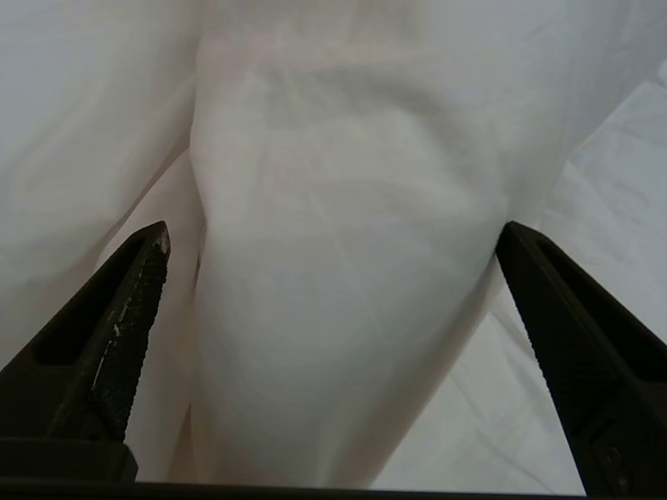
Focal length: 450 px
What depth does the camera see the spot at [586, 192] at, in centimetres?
Depth: 31.1 centimetres.
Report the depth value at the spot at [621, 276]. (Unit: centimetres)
28.1 centimetres from the camera.
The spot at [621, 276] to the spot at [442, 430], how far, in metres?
Around 0.150 metres, point to point.
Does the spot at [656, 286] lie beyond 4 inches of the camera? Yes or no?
yes
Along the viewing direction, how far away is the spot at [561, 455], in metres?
That's 0.224 metres.
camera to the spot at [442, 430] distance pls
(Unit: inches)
Its depth is about 8.7 inches.
